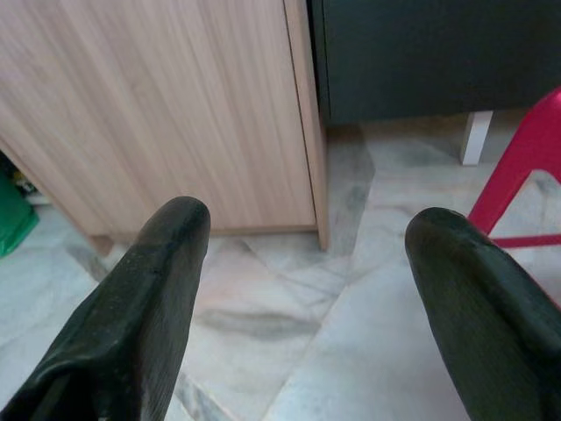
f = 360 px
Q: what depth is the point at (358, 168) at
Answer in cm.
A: 96.2 cm
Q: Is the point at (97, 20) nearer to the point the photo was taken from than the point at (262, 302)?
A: Yep
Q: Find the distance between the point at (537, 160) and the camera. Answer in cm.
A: 37.8 cm
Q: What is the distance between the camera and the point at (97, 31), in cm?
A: 48.9 cm
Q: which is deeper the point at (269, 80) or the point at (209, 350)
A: The point at (209, 350)
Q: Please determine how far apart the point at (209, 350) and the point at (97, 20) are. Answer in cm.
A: 57.6 cm
